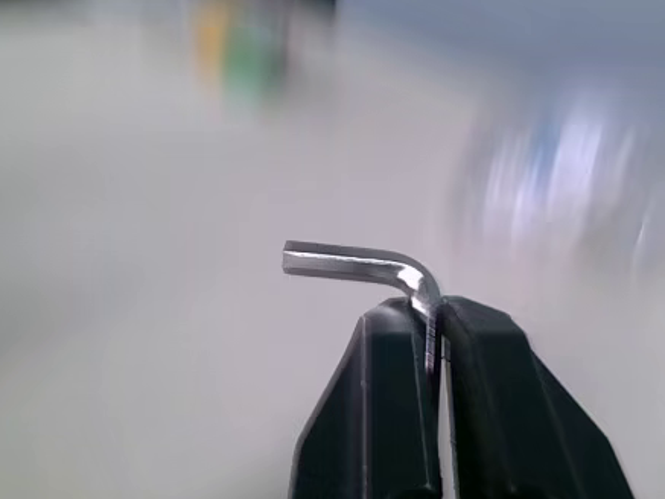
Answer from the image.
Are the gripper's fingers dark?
Yes, they're dark.
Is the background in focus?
No, the background is very blurry.
Tell me: the spot at pixel (338, 397) or the loose hex key at (353, 259), which is nearer the camera? Answer in a sentence.
Between the spot at pixel (338, 397) and the loose hex key at (353, 259), the one closer to the camera is the spot at pixel (338, 397).
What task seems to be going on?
A gripper seems to be holding up a small bent metal tool.
Can you tell how far the spot at pixel (414, 353) is from the camera? Roughly is fine. Answer in a sentence.
From the viewpoint of this photo, the spot at pixel (414, 353) is 7 centimeters away.
How far is the spot at pixel (461, 341) located from the loose hex key at (353, 259)? Roughly is fine. Answer in a sentence.
From the spot at pixel (461, 341) to the loose hex key at (353, 259) it is 3 centimeters.
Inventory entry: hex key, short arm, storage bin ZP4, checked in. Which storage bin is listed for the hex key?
The hex key is listed in storage bin ZP4.
